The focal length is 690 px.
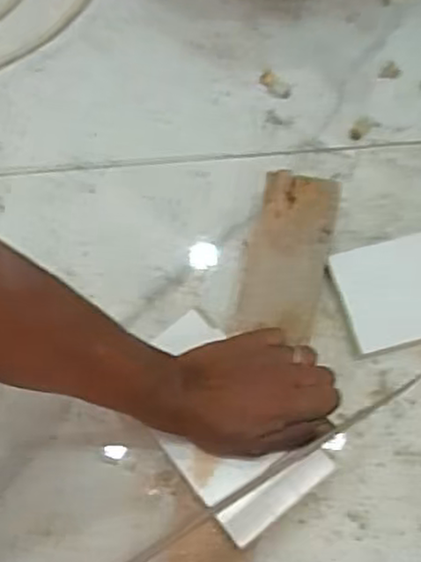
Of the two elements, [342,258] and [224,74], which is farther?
[224,74]

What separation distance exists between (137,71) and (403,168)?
257 millimetres

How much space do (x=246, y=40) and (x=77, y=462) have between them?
41.0 cm

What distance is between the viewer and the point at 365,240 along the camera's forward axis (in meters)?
0.62

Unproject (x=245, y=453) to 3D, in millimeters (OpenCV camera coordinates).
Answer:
(24, 122, 479)

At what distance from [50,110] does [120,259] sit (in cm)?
15.6

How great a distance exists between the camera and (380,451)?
1.840ft

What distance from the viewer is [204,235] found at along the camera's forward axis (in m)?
0.62

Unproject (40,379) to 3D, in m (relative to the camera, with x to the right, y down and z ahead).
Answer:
(-0.102, 0.059, 0.407)

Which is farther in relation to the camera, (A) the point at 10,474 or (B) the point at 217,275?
(B) the point at 217,275

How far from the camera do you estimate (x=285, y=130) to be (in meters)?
0.65

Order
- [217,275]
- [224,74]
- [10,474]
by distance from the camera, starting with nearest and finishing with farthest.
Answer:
[10,474], [217,275], [224,74]

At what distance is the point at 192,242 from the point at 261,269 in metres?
0.07

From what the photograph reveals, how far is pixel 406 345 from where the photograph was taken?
0.59m

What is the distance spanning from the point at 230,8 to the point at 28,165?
237mm

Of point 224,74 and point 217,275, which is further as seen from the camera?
point 224,74

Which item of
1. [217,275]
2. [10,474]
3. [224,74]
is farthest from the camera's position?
[224,74]

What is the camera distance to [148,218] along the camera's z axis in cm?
62.2

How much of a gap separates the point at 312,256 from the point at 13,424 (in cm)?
28.0

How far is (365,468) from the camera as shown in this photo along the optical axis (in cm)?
55.5

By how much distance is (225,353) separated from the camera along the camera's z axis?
1.642ft

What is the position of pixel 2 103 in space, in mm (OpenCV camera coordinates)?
(-190, -158, 650)

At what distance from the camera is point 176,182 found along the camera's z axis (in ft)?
2.08
